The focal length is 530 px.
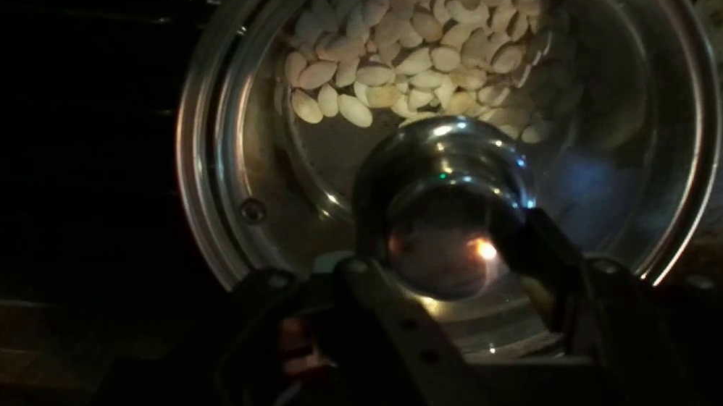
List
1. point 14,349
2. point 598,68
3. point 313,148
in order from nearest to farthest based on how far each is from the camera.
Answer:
1. point 598,68
2. point 313,148
3. point 14,349

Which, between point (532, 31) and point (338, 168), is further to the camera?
point (338, 168)

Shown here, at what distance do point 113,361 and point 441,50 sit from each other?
0.321 metres

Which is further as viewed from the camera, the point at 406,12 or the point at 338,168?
the point at 338,168

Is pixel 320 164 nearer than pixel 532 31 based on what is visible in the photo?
No

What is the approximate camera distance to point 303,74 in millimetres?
275

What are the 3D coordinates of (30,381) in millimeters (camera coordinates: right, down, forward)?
(-230, 124, 367)

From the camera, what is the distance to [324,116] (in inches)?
11.28

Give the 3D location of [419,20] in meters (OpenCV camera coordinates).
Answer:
(0.027, -0.087, 0.253)

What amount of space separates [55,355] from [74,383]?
0.035 m

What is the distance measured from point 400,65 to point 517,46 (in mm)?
57

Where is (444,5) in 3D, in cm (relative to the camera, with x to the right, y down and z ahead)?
(3.9, -9.3, 24.9)

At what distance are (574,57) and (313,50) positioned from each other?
0.420 feet

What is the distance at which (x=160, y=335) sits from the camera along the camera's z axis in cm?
41.0

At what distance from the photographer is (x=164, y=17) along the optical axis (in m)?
0.299

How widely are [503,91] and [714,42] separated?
0.565 feet

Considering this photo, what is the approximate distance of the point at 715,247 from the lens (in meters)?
0.418

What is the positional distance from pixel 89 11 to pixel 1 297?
254 millimetres

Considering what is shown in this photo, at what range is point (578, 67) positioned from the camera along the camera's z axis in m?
0.259

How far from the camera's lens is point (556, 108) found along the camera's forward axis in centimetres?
27.2

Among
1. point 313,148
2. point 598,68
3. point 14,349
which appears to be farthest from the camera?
point 14,349

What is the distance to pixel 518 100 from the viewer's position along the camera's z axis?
275 mm

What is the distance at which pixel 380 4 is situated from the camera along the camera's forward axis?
0.251 m
